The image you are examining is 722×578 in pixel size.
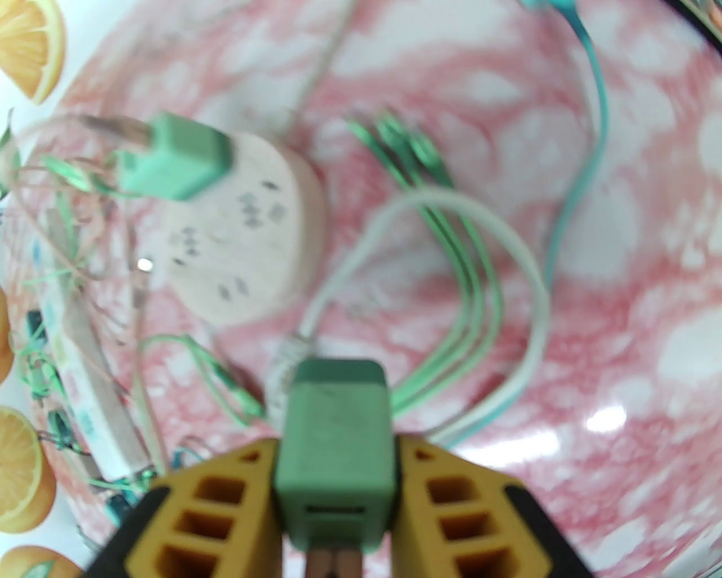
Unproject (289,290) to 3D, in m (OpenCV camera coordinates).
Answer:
(-0.023, 0.008, 0.175)

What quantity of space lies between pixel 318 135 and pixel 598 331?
6.64 inches

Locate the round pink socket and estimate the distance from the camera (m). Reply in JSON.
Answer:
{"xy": [247, 236], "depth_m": 0.177}

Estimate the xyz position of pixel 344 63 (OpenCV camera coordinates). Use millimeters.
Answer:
(4, -114, 182)

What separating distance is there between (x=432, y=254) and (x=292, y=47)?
15.0 cm

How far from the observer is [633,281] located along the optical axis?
0.125 meters

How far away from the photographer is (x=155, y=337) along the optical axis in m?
0.259

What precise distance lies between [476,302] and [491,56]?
0.391ft

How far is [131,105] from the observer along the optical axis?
27.5cm

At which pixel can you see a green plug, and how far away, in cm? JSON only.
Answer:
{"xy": [335, 429], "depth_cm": 7.8}

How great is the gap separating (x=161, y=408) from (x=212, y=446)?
6.1cm

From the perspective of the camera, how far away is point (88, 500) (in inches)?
15.77

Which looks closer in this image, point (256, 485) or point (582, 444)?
point (256, 485)

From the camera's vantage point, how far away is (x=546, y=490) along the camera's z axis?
14.2cm

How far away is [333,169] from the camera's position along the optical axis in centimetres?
18.8

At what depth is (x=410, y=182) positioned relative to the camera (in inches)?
6.64

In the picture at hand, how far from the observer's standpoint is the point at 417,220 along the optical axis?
0.170 meters

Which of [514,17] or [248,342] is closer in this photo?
[514,17]

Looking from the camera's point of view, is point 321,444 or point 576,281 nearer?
point 321,444
